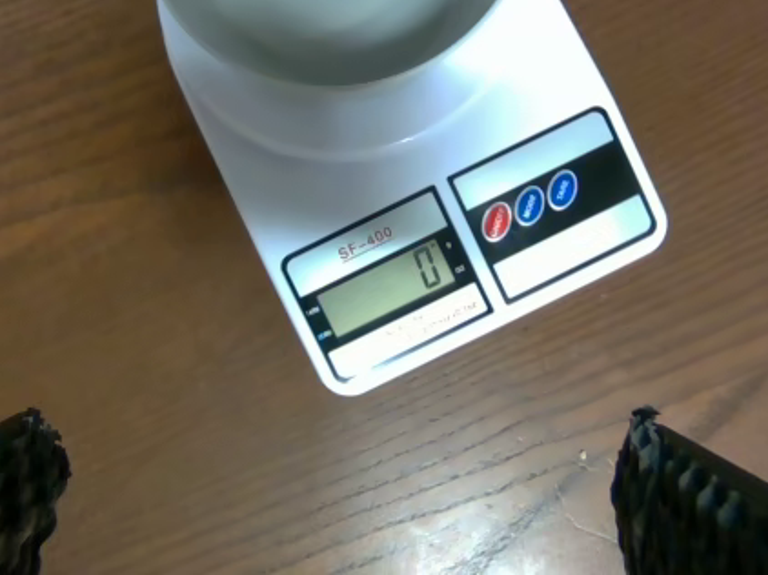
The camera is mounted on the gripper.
1. For alignment with the display located at (414, 273), what lateral step should the arm take? [mm] Tell me briefly.
28 mm to the right.
2. Where does the white scale located at (444, 195) sit, left or right, with respect to the gripper? Answer in a sentence.
For the white scale located at (444, 195), it's right.
3. Along the approach axis only, how far from the fingertips to the white scale located at (444, 195)? [mm] Tell me briefly.
About 147 mm along the axis.
